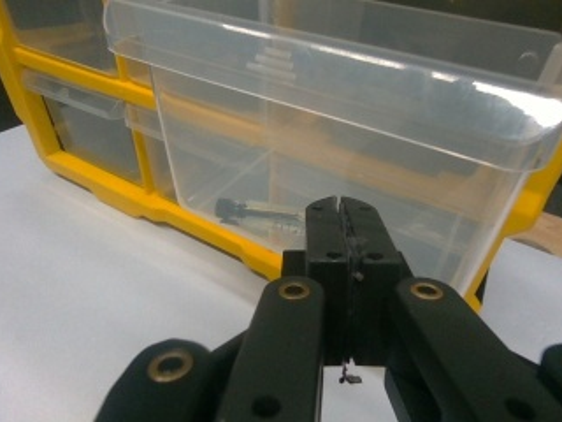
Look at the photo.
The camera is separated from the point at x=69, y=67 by 28.4 centimeters.
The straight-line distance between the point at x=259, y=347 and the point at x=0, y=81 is 53.2 centimeters.
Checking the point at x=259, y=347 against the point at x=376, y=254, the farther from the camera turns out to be the point at x=376, y=254.
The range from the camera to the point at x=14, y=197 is 35.3 centimeters.
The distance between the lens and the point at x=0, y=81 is 45.1 centimeters.
